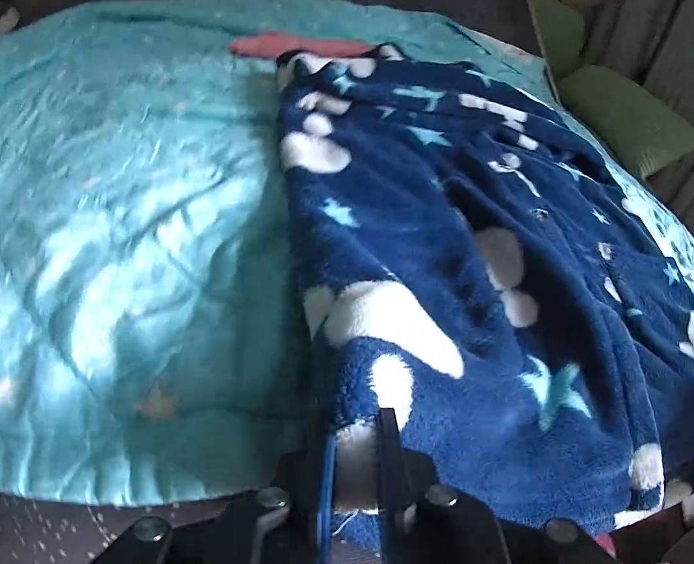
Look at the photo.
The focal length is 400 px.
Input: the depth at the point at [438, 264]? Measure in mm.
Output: Approximately 242 mm
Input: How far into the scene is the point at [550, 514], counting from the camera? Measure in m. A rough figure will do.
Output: Approximately 0.16 m
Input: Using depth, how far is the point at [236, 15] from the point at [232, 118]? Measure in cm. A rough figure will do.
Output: Approximately 60 cm
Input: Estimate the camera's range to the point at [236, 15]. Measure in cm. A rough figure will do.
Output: Approximately 74 cm
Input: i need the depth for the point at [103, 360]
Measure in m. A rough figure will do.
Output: Approximately 0.18 m
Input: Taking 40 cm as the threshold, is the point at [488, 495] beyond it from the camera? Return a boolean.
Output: False
